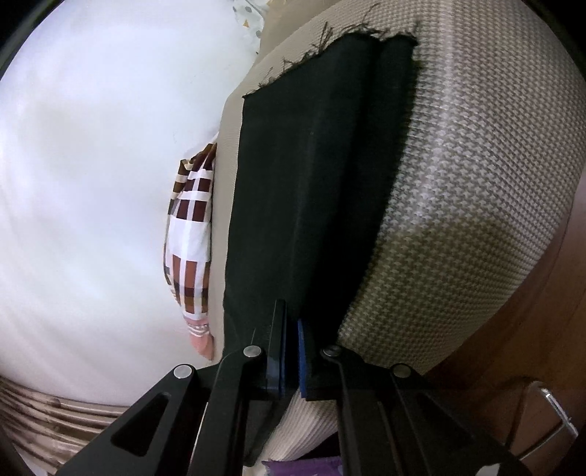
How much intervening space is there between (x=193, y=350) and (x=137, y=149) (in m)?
0.898

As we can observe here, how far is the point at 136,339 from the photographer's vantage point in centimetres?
79.1

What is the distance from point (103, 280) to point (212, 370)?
86.5cm

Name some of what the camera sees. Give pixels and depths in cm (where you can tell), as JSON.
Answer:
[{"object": "plaid cloth", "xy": [190, 234], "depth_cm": 50.5}, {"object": "pants", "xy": [311, 191]}]

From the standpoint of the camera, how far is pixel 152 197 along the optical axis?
23.19 inches

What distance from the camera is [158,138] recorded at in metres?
0.513

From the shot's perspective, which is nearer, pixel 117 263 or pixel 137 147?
pixel 137 147

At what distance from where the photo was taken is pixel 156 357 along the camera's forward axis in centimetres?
88.3

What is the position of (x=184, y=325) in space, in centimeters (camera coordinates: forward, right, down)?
(85.6, -45.0, 32.8)

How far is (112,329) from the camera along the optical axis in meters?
0.718

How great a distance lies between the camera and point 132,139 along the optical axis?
48.1cm

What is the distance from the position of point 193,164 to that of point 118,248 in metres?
0.412

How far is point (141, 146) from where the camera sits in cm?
50.2

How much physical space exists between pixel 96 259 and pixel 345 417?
0.884 metres

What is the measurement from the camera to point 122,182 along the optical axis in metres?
0.526

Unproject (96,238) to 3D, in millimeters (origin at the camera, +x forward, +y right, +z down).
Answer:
(559, -652, -35)

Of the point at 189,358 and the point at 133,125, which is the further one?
the point at 189,358

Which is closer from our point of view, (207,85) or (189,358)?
(207,85)
